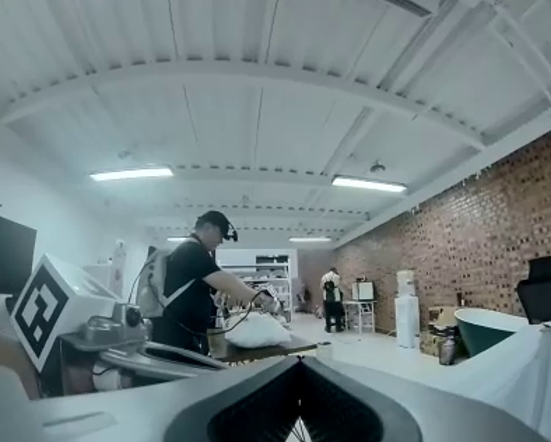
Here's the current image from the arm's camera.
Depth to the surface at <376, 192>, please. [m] 3.862 meters
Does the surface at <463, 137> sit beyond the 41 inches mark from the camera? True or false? True
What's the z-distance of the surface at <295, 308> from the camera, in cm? 504.2 centimeters
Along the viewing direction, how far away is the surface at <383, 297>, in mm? 3949 millimeters
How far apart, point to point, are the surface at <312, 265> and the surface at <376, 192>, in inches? 98.7 inches
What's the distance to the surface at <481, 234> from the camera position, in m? 1.989 meters
